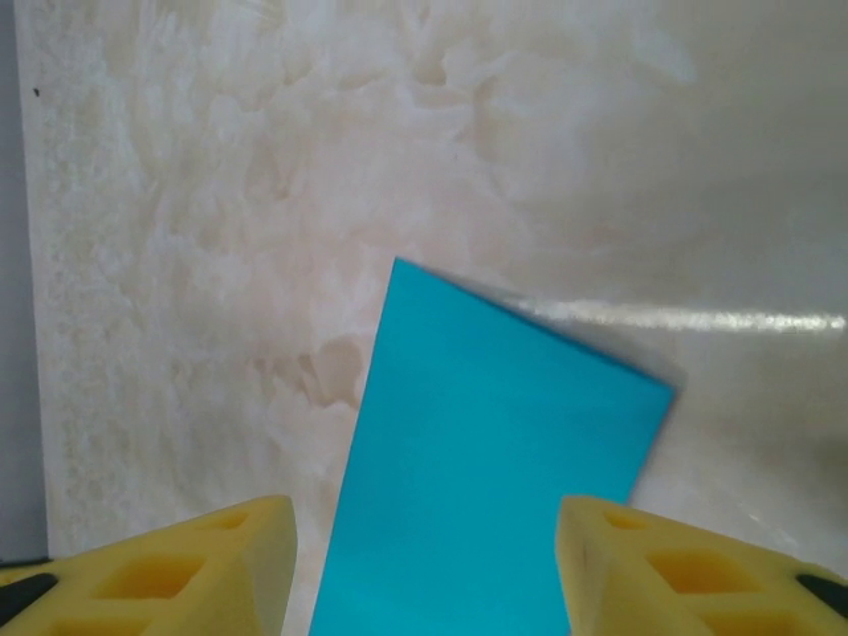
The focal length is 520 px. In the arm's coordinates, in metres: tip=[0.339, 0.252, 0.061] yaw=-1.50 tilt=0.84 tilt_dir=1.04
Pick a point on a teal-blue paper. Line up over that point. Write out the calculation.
Teal-blue paper: pixel (493, 416)
Where the gripper would land: (571, 458)
Error right in the image ≈ -0.024 m
Error up in the image ≈ 0.008 m
Image right, in the arm's axes = (cos(yaw), sin(yaw)) = (cos(-1.50), sin(-1.50)) = (0.071, -0.997)
Image up, in the arm's axes = (-sin(yaw), cos(yaw)) = (0.997, 0.071)
Move = error right × image right + error up × image up = -0.024 × (0.071, -0.997) + 0.008 × (0.997, 0.071) = (0.006, 0.024) m
New position = tip + move = (0.339, 0.252) + (0.006, 0.024) = (0.345, 0.276) m
Length of the move = √(0.006² + 0.024²) = 0.025 m
Lined up before moving (within 0.02 m)? 0.025 ≥ 0.02, so no
